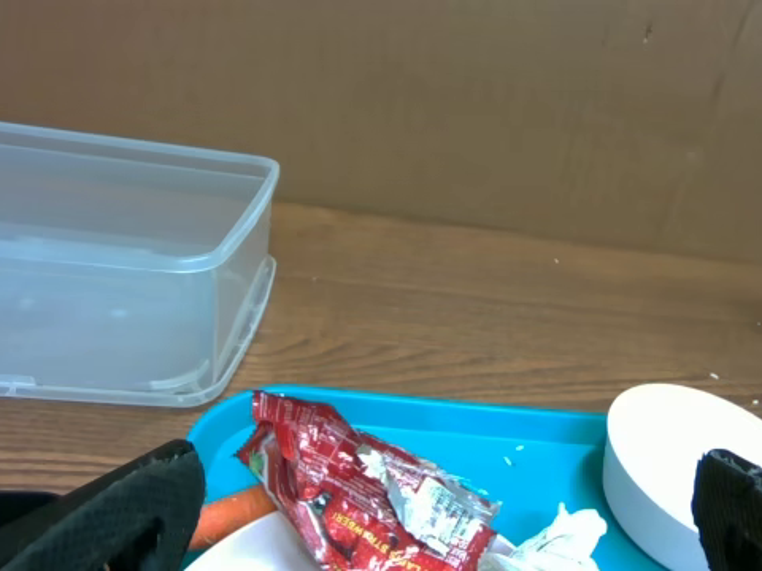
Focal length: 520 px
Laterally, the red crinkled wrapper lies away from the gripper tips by 6.4 cm to the left.
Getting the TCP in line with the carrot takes 9.5 cm to the left and 11.7 cm down.
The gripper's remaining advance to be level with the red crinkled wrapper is 10.0 cm.
